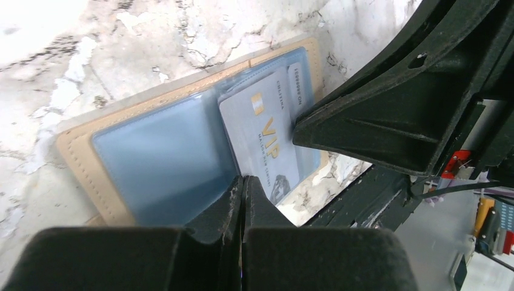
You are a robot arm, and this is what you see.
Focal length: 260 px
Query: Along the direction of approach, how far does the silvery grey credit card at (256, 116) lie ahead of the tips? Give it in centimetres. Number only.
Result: 3.8
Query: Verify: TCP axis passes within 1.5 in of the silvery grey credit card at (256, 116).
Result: yes
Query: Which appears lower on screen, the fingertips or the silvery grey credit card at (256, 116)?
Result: the fingertips
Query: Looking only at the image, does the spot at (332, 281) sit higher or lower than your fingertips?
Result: lower
